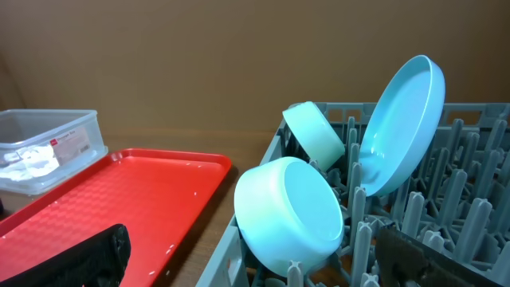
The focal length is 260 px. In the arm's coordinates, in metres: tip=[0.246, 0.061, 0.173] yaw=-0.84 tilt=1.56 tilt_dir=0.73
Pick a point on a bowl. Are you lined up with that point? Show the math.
Bowl: at (291, 210)
Going straight down, the gripper lands: below the picture
Offset right in the picture ≈ 0.025 m
Offset up in the picture ≈ 0.096 m
Picture right, in the arm's axes = (cos(yaw), sin(yaw)) = (cos(-0.84), sin(-0.84)) = (0.667, -0.745)
Picture up, in the arm's axes = (-sin(yaw), cos(yaw)) = (0.745, 0.667)
Move = offset right × picture right + offset up × picture up = 0.025 × (0.667, -0.745) + 0.096 × (0.745, 0.667) = (0.088, 0.045) m
Target = tip + move = (0.246, 0.061) + (0.088, 0.045) = (0.334, 0.106) m
Distance to move = √(0.088² + 0.045²) = 0.099 m
Lined up (within 0.02 m)? 0.099 ≥ 0.02, so no
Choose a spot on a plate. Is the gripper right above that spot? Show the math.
Plate: at (402, 123)
Going straight down, the gripper lands: below the picture
Offset right in the picture ≈ 0.202 m
Offset up in the picture ≈ 0.266 m
Picture right, in the arm's axes = (cos(yaw), sin(yaw)) = (cos(-0.84), sin(-0.84)) = (0.667, -0.745)
Picture up, in the arm's axes = (-sin(yaw), cos(yaw)) = (0.745, 0.667)
Move = offset right × picture right + offset up × picture up = 0.202 × (0.667, -0.745) + 0.266 × (0.745, 0.667) = (0.333, 0.027) m
Target = tip + move = (0.246, 0.061) + (0.333, 0.027) = (0.579, 0.088) m
Distance to move = √(0.333² + 0.027²) = 0.334 m
Lined up (within 0.02 m)? 0.334 ≥ 0.02, so no
